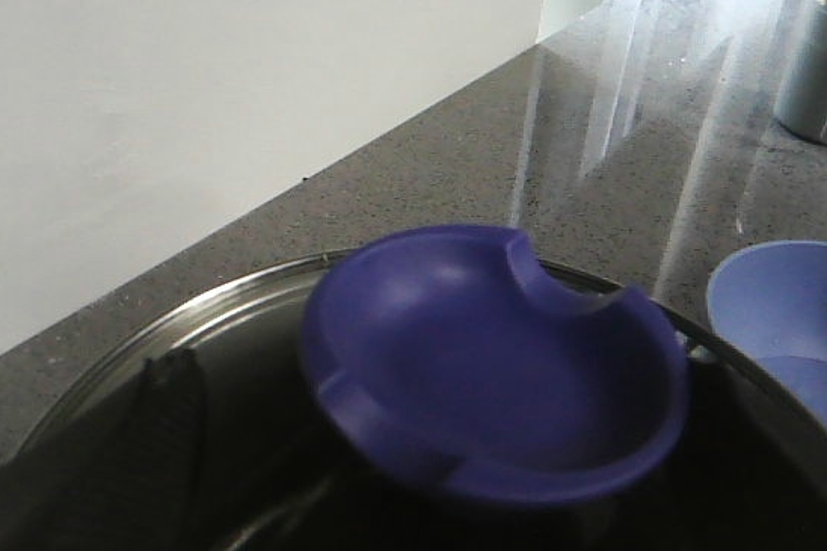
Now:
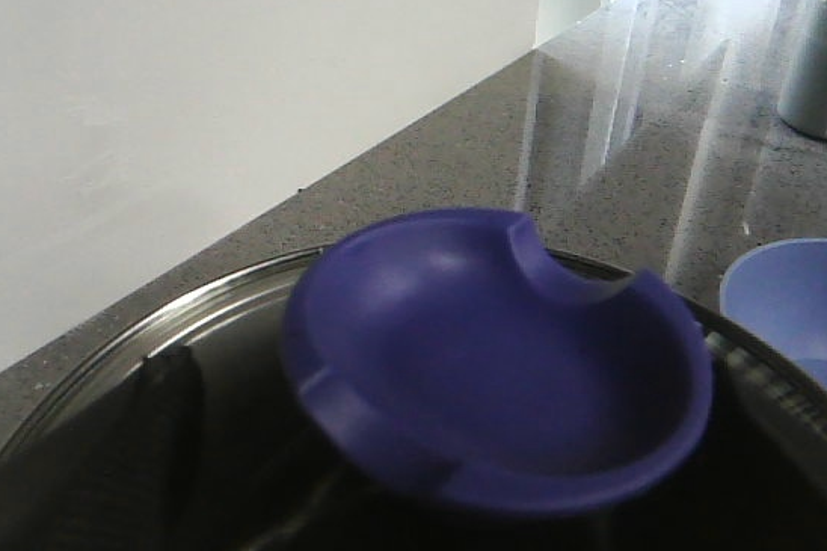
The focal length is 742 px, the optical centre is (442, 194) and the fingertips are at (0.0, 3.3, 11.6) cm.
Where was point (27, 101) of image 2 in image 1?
[46, 91]
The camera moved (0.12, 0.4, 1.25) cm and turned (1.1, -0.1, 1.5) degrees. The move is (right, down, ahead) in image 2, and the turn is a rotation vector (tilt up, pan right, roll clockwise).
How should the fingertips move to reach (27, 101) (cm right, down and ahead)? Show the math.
In image 1: (46, 91)
Lens distortion: small
Without the rotation = (46, 91) rotated by (-1.1, 0.1, -1.5) degrees = (46, 116)
Parallax in x = 46 - 27 = 19 px
Pixels from centre = 46 - 442 = -396 px
Depth = (focal length × move right - pixels from centre × move ahead) / parallax = (742 × 0.12 - (-396) × 1.25) / 19 = (89.04 - (-495)) / 19 = 584.04 / 19 = 30.7 cm
Right of the camera ≈ -17.0 cm
Down from the camera ≈ -3.8 cm
Offset = (right, down, depth) - fingertips = (-17.0, -3.8, 30.7) - (0.0, 3.3, 11.6) = (-17.0, -7.1, 19.1) cm
Between the fingers? no
